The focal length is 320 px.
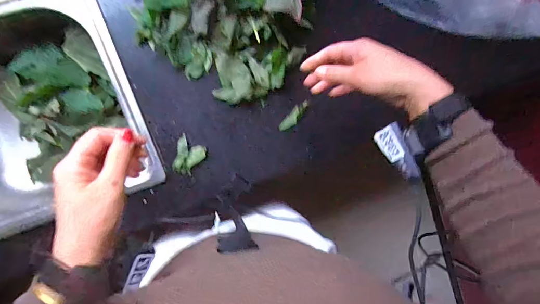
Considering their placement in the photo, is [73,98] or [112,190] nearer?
[112,190]

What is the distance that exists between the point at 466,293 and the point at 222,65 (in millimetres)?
434

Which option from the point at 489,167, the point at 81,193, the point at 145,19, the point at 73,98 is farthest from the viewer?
the point at 73,98

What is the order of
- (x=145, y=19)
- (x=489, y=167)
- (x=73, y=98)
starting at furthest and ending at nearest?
(x=73, y=98) → (x=145, y=19) → (x=489, y=167)

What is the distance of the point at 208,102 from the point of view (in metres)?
0.531

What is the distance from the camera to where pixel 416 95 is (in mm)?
323

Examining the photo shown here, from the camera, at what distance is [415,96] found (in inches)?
12.75

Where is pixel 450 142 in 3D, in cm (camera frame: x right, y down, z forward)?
(17.9, -0.9, 31.2)

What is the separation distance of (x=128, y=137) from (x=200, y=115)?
9.37 inches

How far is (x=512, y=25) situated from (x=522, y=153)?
17.41 inches

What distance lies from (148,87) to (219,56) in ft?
0.406

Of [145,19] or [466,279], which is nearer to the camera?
[466,279]

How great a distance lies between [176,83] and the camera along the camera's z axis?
511 millimetres

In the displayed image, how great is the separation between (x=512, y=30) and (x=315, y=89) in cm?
36.5

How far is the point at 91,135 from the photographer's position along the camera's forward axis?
0.290 m

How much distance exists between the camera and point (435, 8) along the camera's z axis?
55.5 cm

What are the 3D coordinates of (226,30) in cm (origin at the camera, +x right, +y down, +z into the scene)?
(-6.7, -18.6, 48.4)

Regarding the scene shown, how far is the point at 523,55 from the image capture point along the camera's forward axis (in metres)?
0.778

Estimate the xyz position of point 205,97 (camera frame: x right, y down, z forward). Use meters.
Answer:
(-0.109, -0.091, 0.528)

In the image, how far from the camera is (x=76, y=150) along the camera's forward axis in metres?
0.279

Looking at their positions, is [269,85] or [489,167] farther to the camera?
[269,85]

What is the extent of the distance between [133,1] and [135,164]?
293mm

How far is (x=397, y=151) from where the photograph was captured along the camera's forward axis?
35.7 cm
